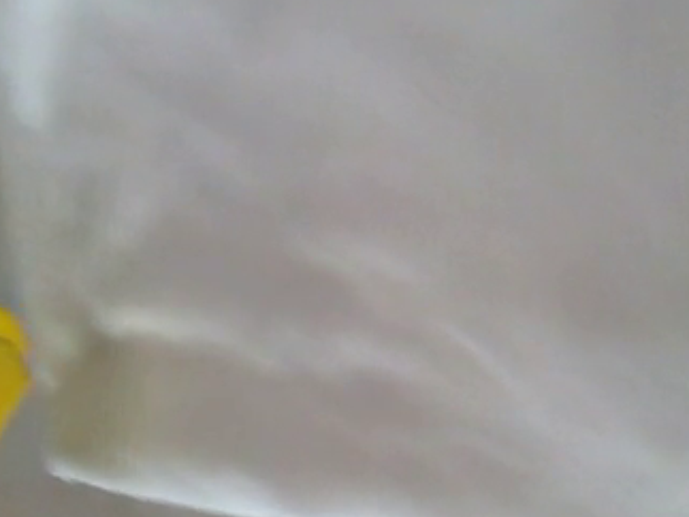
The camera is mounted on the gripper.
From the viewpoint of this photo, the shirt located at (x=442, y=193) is seventeen centimetres away.
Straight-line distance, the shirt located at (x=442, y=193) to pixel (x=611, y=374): five centimetres.
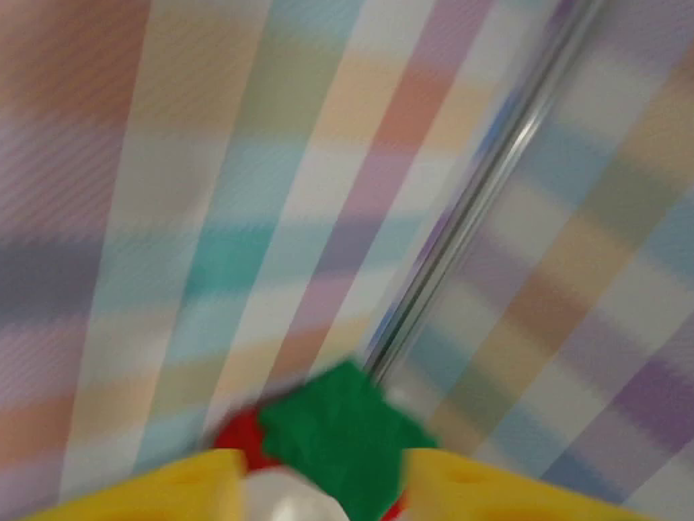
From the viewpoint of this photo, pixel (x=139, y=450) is sixty centimetres away.
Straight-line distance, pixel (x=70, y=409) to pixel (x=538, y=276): fifty-nine centimetres.
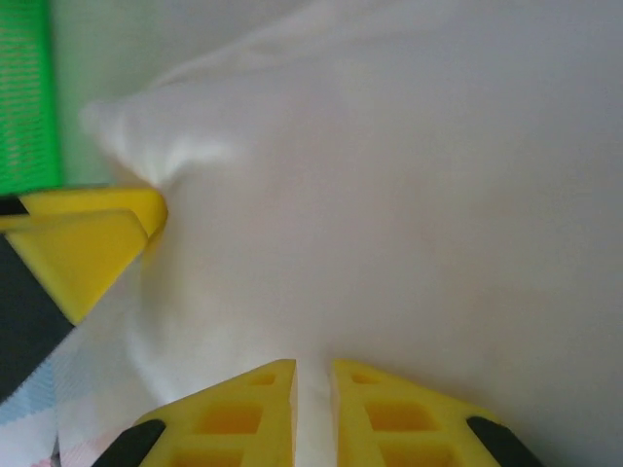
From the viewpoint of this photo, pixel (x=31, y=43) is thirty-eight centimetres away.
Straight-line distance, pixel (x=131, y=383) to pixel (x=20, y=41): thirty-five centimetres.
